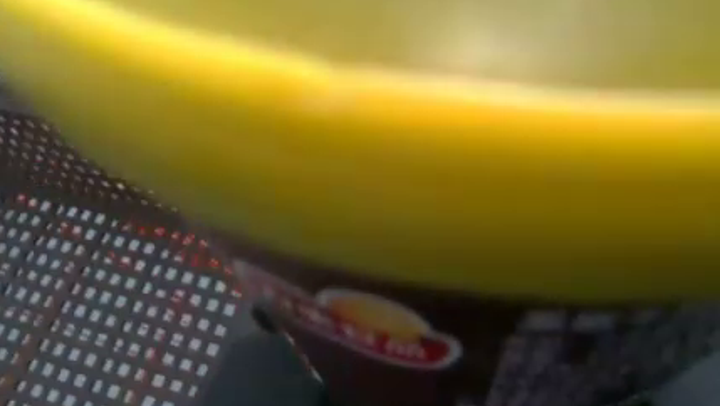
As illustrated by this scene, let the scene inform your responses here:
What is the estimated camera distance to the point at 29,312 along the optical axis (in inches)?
12.70

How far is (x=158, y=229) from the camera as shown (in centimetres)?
33.0

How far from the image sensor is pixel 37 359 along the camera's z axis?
30.8 centimetres

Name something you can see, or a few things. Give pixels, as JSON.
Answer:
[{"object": "yellow lid", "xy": [425, 93]}]

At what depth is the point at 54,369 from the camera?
303 millimetres

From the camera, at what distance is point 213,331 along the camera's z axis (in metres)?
0.293
